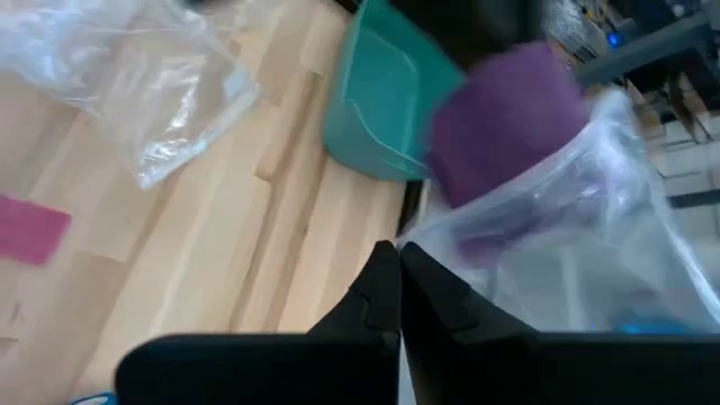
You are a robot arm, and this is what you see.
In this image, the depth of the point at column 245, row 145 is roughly 45.4 centimeters.
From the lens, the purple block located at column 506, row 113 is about 12.7 centimeters away.
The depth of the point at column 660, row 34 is 114.7 centimeters.
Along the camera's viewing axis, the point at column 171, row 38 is 35.1 centimeters out.
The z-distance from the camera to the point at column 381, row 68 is 60.2 centimeters.
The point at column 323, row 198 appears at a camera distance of 50.1 centimeters.
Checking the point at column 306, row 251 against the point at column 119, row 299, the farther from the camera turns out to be the point at column 306, row 251.
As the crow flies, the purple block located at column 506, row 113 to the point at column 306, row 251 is 37.7 centimeters.
